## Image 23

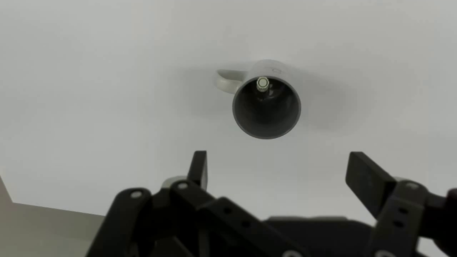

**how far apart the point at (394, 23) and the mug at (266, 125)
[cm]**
The point at (394, 23) and the mug at (266, 125) are 22.8 centimeters apart.

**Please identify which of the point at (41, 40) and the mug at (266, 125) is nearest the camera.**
Measured from the camera, the closer of the point at (41, 40) and the mug at (266, 125) is the mug at (266, 125).

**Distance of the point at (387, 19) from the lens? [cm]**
From the look of it, the point at (387, 19) is 36.6 centimeters from the camera.

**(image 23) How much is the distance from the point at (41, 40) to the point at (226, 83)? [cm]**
The real-world distance between the point at (41, 40) and the point at (226, 83) is approximately 35.0 centimeters.

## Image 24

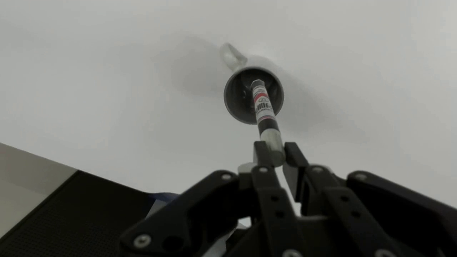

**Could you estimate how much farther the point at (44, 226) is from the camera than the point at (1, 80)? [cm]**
The depth of the point at (44, 226) exceeds that of the point at (1, 80) by 23.6 centimeters.

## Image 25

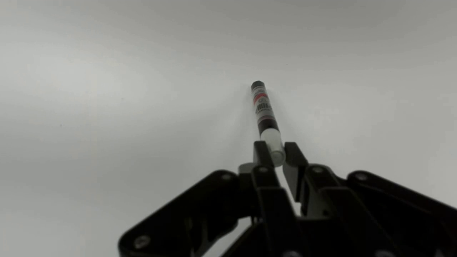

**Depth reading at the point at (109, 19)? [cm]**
The point at (109, 19) has a depth from the camera of 32.0 centimeters.

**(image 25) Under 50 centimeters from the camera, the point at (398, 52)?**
Yes.

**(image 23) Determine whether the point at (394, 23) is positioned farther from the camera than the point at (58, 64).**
No.

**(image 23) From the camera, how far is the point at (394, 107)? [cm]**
The range from the camera to the point at (394, 107) is 42.1 centimeters.

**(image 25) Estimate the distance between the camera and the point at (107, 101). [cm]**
The point at (107, 101) has a depth from the camera of 30.1 centimeters.

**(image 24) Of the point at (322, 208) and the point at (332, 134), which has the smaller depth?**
In the comparison between the point at (322, 208) and the point at (332, 134), the closer to the camera is the point at (322, 208).

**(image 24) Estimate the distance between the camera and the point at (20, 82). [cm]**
The point at (20, 82) has a depth from the camera of 54.6 centimeters.

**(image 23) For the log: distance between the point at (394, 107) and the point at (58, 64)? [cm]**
A straight line from the point at (394, 107) to the point at (58, 64) would be 57.7 centimeters long.

